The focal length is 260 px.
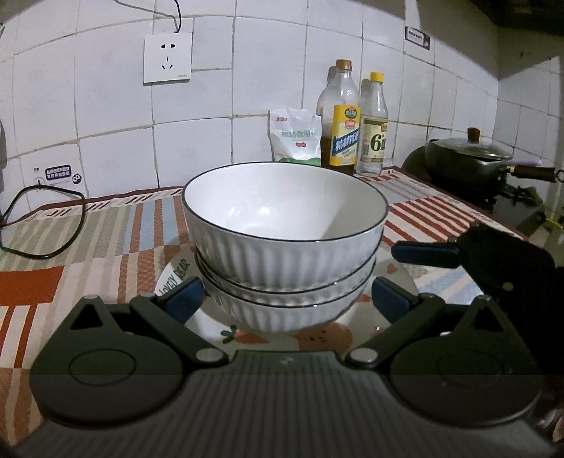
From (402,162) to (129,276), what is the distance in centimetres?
73.8

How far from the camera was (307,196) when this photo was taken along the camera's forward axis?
195 millimetres

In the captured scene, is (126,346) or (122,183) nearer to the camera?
(126,346)

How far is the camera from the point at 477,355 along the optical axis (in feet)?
0.159

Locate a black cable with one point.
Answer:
(46,226)

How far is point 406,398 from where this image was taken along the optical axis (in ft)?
0.136

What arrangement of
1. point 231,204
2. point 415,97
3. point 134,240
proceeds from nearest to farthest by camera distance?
point 231,204 < point 134,240 < point 415,97

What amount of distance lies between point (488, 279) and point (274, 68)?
49.7 cm

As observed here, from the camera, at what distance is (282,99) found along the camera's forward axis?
499 millimetres

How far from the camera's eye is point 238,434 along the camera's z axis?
0.114 ft

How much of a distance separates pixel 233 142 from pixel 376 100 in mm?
336

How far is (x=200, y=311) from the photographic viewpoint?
18.6 centimetres

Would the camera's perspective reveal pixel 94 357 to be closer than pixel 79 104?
Yes

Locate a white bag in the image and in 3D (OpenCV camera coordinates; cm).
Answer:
[295,136], at (2.4, -16.4, 51.8)

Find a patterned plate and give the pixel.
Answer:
(172, 278)

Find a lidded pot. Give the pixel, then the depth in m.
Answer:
[472,155], 0.498 m

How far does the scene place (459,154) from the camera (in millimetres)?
520

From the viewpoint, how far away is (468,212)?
445 mm

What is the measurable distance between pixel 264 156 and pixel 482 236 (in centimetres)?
45.2

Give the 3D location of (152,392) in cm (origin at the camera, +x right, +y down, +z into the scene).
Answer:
(-2.9, 3.8, 4.2)

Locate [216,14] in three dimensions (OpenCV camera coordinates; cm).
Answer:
(-12.3, -37.2, 36.4)
